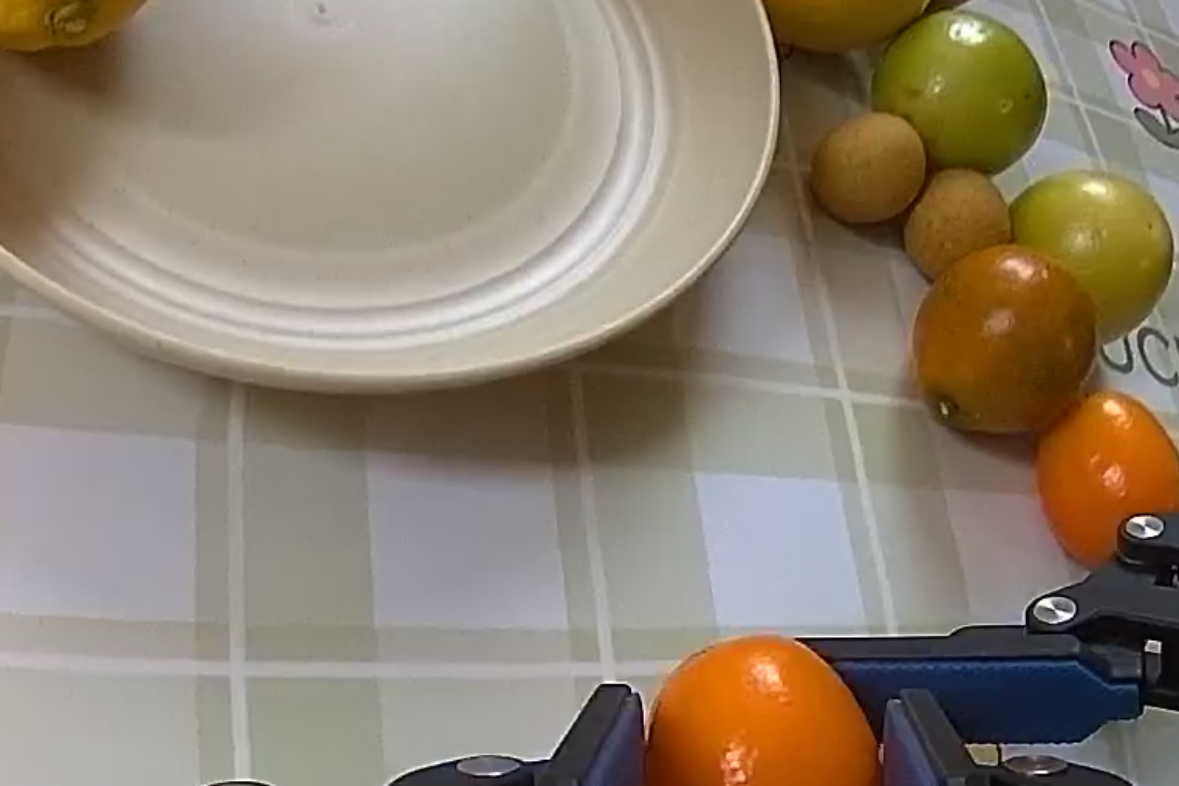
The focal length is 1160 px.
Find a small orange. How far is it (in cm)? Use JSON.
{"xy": [1110, 463], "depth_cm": 25.4}
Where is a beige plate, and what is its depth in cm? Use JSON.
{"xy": [440, 107], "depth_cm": 22.5}
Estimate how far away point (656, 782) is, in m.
0.157
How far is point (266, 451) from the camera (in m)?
0.182
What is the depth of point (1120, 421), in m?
0.257
